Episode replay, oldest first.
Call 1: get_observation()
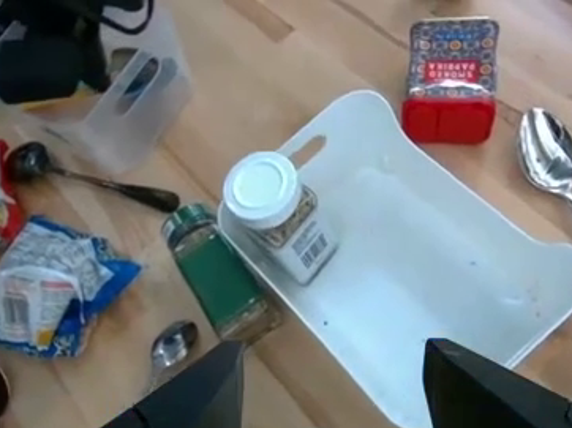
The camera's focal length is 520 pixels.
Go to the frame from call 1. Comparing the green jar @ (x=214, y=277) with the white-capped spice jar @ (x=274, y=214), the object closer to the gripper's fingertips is the white-capped spice jar.
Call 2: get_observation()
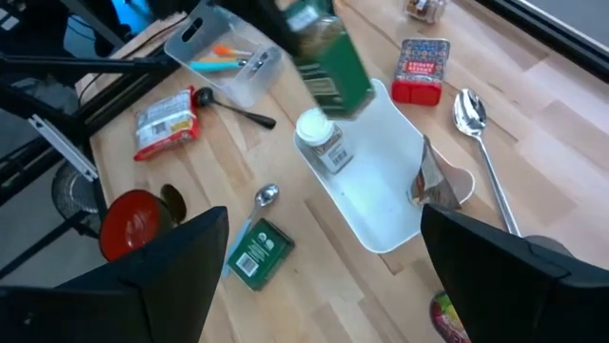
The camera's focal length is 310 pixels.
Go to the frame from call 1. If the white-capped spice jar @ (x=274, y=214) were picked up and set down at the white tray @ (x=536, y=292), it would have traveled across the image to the right.
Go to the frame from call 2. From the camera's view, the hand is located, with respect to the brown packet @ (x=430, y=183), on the left.
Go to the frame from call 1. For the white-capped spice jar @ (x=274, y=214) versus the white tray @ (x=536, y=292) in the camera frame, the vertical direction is up.
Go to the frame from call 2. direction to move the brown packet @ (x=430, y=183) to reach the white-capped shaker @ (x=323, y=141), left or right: left
